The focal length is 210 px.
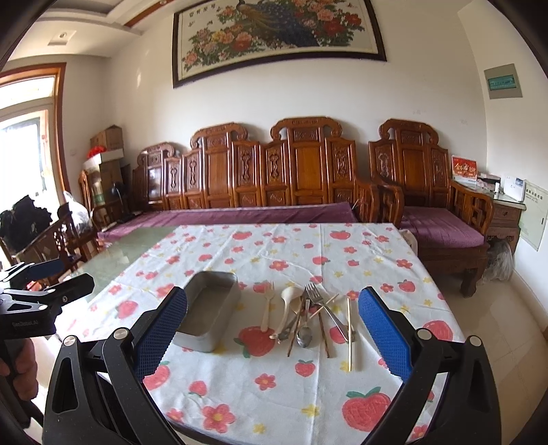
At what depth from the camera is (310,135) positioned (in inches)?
55.36

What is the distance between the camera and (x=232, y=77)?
1364 millimetres

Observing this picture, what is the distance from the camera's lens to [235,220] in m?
1.354

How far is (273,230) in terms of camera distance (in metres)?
0.868

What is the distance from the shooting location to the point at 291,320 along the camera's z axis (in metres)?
0.423

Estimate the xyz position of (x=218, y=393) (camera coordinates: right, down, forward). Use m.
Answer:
(-0.091, 0.273, 0.269)

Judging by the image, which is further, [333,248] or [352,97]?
[352,97]

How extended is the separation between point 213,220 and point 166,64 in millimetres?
1673

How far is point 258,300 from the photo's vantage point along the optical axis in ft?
1.617

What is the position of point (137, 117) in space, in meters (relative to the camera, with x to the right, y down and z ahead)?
(-1.419, -1.195, 1.641)

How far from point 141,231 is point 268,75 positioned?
4.692ft

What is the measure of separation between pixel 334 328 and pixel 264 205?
4.166ft

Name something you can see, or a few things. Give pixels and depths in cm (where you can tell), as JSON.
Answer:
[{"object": "pale fork", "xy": [266, 308], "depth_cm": 45.9}, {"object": "empty metal tray", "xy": [210, 310], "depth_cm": 46.4}, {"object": "side cabinet", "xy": [507, 212]}, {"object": "tablecloth", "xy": [274, 394], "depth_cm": 26.7}, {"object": "pale spoon", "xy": [286, 308], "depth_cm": 44.8}]

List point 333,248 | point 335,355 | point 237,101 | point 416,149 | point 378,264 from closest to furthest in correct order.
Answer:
1. point 335,355
2. point 378,264
3. point 333,248
4. point 416,149
5. point 237,101

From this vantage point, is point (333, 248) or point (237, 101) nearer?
point (333, 248)

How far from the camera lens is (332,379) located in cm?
28.1

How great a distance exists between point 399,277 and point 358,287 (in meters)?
0.132

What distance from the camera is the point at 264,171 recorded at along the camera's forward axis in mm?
1534
